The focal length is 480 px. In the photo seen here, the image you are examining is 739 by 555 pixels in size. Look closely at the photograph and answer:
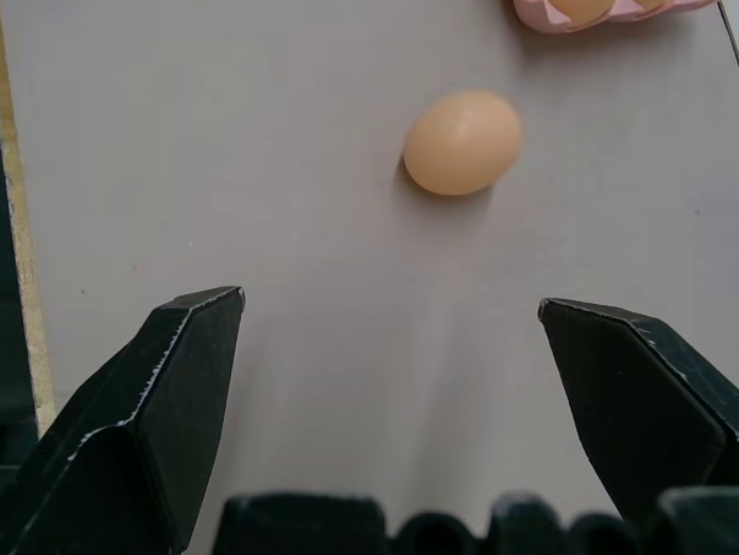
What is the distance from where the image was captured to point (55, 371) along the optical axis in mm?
154

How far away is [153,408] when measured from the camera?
6.0cm

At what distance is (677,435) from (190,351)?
0.068 metres

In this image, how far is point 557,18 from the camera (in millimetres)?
204

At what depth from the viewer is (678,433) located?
6.4 centimetres

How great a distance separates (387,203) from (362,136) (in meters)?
0.030

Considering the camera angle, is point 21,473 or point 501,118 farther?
point 501,118

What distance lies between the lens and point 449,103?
182 mm

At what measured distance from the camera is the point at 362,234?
18.8 centimetres

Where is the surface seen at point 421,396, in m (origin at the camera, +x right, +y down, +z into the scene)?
(0.019, 0.043, 0.176)

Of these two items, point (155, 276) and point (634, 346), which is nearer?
point (634, 346)

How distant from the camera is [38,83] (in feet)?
0.567

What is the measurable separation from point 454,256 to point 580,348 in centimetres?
10.9

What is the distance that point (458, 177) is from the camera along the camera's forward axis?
0.176m

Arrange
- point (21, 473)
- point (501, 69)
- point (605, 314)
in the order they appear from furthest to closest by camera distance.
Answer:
point (501, 69) > point (605, 314) > point (21, 473)

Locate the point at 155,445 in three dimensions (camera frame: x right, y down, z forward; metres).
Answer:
(-0.027, 0.021, 0.060)

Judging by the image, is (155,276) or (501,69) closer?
(155,276)

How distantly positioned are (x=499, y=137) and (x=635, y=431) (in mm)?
131

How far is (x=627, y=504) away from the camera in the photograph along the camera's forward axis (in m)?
0.075

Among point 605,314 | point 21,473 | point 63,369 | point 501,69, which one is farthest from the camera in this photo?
point 501,69

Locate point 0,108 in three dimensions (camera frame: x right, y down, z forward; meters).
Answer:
(-0.129, -0.059, 0.165)

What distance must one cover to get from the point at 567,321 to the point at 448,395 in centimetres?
9.4

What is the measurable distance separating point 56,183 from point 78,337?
0.181ft
